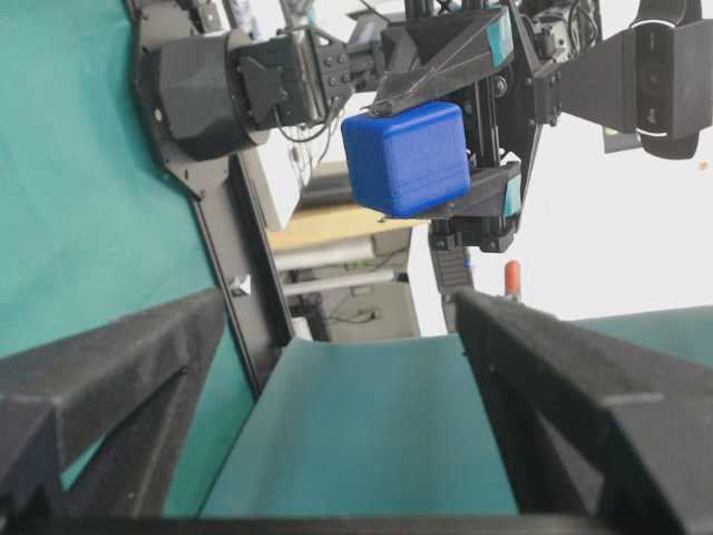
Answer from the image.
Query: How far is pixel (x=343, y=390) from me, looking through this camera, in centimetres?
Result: 84.4
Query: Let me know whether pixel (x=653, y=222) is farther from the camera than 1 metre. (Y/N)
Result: Y
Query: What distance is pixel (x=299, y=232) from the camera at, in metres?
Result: 2.054
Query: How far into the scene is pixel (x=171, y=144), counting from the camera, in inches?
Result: 27.4
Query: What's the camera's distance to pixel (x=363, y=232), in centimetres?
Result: 205.3
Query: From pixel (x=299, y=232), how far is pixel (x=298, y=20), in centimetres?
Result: 85.8
